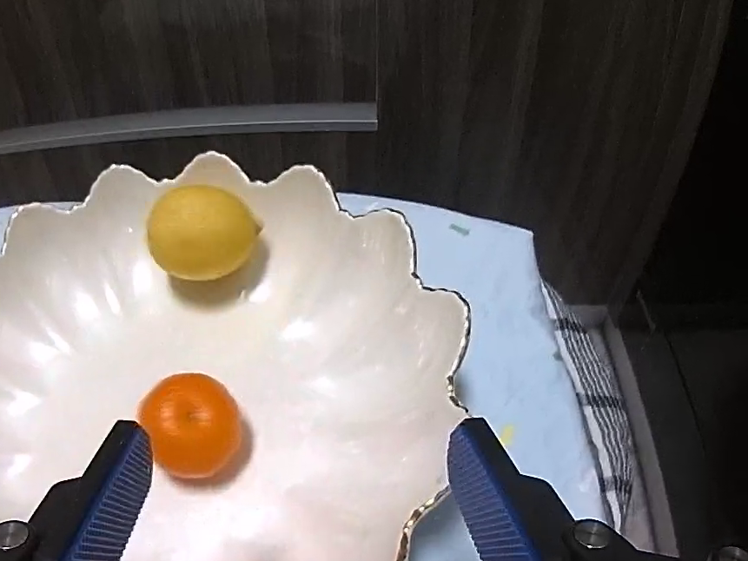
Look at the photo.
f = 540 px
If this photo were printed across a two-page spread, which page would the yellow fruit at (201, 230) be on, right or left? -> left
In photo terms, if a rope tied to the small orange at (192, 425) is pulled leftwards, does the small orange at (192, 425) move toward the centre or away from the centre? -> away from the centre
